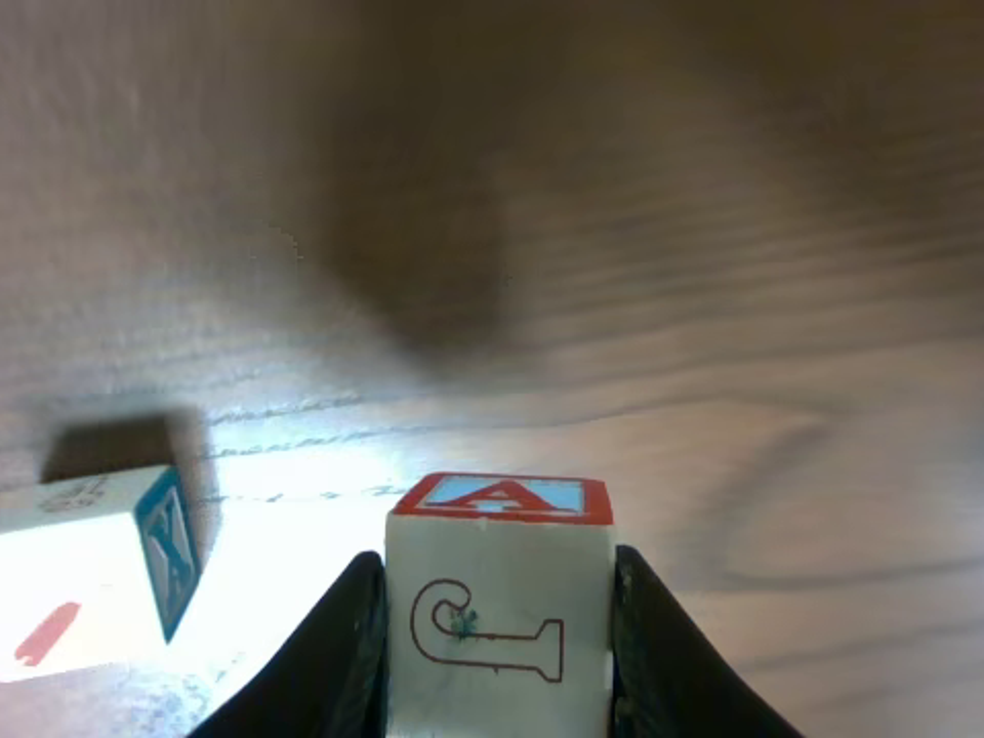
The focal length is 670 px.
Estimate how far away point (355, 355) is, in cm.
15.6
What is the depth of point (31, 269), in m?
0.14
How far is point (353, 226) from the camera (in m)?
0.15
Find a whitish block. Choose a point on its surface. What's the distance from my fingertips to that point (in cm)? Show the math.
Where the fingertips would meet: pixel (484, 610), depth ~ 9.5 cm
Whitish block: pixel (499, 540), depth ~ 8.3 cm
Forward = object depth - fingertip depth = 8.3 - 9.5 = -1.2 cm
Right of the fingertips ~ 0.2 cm
Down from the fingertips ~ -1.3 cm
Distance = sqrt(forward**2 + right**2 + down**2) = sqrt((-1.2)**2 + 0.2**2 + (-1.3)**2) = 1.8 cm
